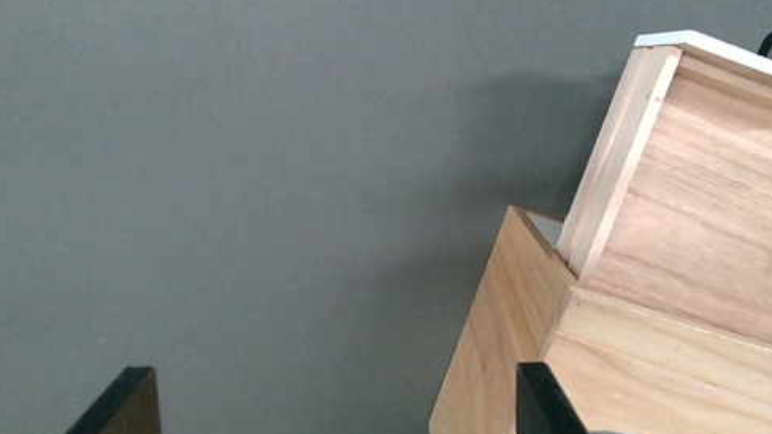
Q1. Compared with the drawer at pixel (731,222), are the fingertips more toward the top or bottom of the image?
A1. The fingertips are nearer the bottom of the image than the drawer at pixel (731,222).

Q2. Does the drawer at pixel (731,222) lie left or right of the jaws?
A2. right

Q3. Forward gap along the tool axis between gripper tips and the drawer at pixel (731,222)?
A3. That'd be 0.305 m.

